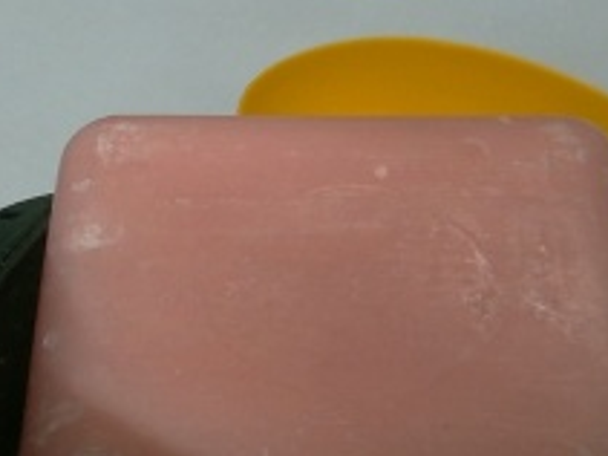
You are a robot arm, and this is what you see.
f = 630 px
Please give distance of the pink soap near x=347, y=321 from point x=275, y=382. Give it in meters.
approx 0.011 meters
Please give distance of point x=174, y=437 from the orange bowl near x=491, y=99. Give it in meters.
approx 0.145 meters
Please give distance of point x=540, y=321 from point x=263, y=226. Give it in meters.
approx 0.034 meters
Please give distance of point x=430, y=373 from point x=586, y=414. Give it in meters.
approx 0.017 meters
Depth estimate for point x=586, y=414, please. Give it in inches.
Close to 2.8 inches.
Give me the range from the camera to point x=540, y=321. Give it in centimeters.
Estimated at 7.4 centimeters.
